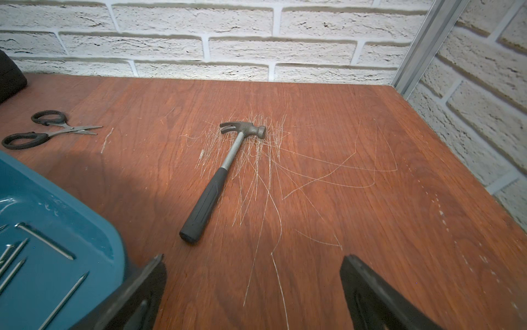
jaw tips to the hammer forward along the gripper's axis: 0.065 m.
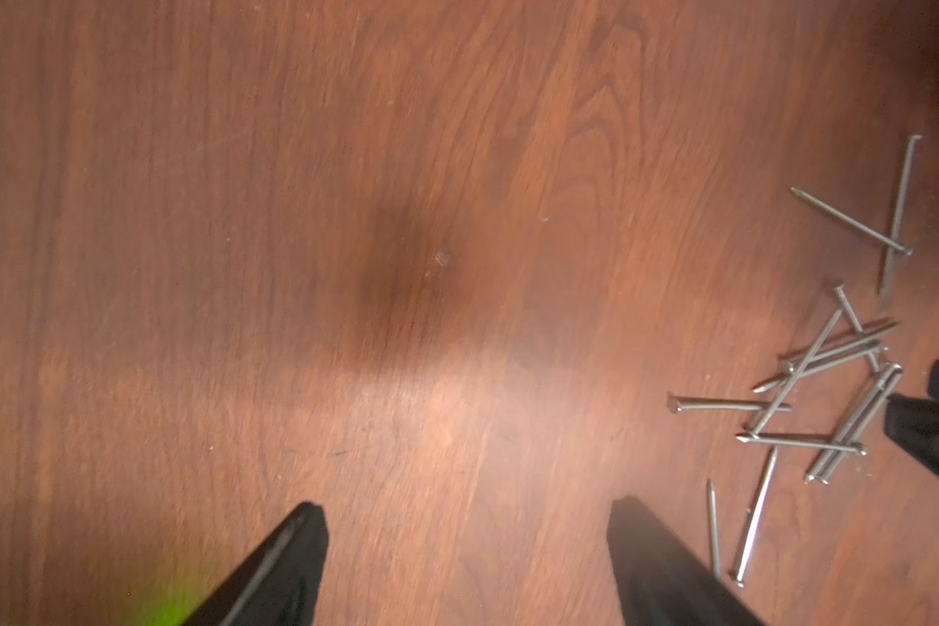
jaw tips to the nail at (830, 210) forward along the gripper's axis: 0.119 m.
